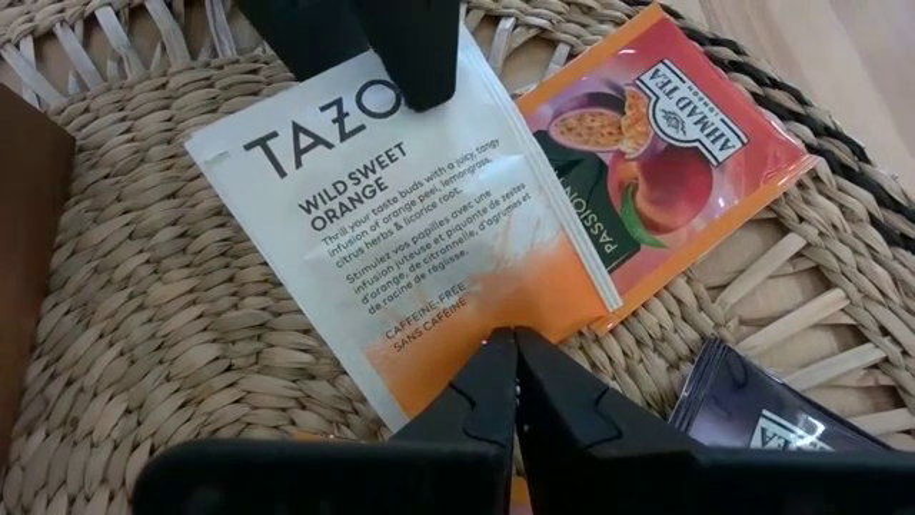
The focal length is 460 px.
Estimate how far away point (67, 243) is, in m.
0.123
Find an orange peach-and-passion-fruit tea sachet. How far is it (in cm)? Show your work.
Pixel: (672, 156)
Edge pixels: (565, 68), (708, 248)
Size in the image = √((708 − 565)² + (248 − 68)²) = 230 px
True size ≈ 6.5 cm
Distance from the camera = focal length × true size / size in the image = 460 × 6.5 / 230 = 13.0 cm
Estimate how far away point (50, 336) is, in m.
0.114
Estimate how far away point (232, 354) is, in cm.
11.4
